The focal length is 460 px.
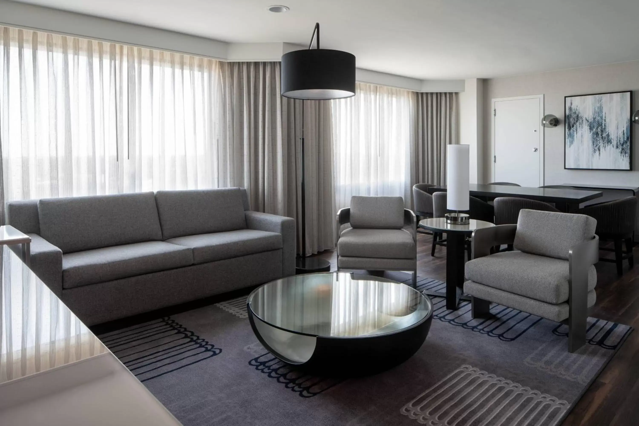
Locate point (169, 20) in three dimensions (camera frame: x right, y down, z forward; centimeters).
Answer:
(-128, -164, 393)

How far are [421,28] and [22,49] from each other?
11.0ft

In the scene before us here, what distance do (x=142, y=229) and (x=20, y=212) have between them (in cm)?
87

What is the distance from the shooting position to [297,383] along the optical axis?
7.77 feet

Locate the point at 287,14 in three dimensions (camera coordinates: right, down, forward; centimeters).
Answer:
(-26, -164, 381)

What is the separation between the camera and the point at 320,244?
565cm

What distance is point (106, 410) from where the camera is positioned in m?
0.60

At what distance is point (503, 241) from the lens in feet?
11.0

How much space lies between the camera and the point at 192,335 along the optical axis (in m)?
3.02

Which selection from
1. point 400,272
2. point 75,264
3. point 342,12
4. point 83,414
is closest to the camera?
point 83,414

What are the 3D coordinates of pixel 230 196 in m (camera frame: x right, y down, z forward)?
(-0.87, -0.16, 4.51)

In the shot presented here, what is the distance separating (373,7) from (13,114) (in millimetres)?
2919

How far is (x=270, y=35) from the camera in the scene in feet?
14.7

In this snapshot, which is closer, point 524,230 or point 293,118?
point 524,230

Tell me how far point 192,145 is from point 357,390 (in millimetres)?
3155

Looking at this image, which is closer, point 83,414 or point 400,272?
point 83,414

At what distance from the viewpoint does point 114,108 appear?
409cm

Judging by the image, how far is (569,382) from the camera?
236 centimetres

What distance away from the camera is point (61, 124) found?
150 inches

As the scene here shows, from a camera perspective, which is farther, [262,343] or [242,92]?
[242,92]

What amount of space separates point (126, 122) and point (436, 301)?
10.2 feet

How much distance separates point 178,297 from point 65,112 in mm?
1815

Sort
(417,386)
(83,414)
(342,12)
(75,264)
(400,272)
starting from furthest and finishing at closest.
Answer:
(400,272), (342,12), (75,264), (417,386), (83,414)
